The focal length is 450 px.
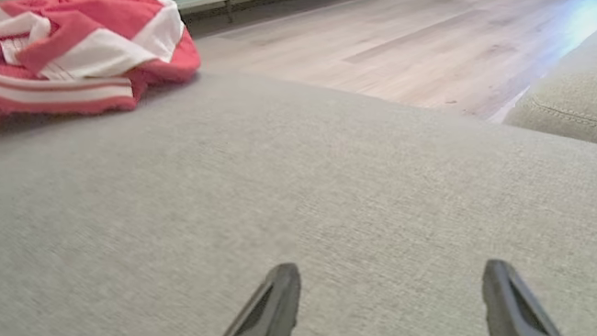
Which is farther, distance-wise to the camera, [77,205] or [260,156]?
[260,156]

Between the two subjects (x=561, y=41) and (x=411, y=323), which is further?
(x=561, y=41)

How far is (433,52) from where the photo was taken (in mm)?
1879

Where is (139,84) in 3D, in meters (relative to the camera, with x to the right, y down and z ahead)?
(-0.130, -0.068, 0.423)

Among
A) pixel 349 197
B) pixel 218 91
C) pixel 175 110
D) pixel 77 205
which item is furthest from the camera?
pixel 218 91

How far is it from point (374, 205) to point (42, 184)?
19.7 cm

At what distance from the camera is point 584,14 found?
2342mm

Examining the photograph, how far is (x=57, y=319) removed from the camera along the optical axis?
0.189 metres

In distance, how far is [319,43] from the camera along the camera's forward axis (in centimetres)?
208.7

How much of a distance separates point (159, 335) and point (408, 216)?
0.387 feet

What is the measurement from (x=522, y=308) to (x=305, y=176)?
0.185 metres

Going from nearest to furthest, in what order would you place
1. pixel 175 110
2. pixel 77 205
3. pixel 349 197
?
pixel 349 197
pixel 77 205
pixel 175 110

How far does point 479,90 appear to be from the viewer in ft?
4.826

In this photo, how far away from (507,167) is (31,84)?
0.336 metres

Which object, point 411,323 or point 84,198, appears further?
point 84,198

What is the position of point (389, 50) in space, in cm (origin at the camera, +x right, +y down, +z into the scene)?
(38.3, -48.5, 194.1)

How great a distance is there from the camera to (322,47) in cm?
203.0

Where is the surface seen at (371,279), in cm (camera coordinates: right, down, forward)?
(2.9, 4.4, 17.6)

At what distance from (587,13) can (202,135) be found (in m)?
2.705

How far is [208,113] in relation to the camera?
37.2cm

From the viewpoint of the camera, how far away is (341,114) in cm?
35.1

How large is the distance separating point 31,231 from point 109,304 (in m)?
0.084

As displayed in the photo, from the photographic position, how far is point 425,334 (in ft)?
0.482
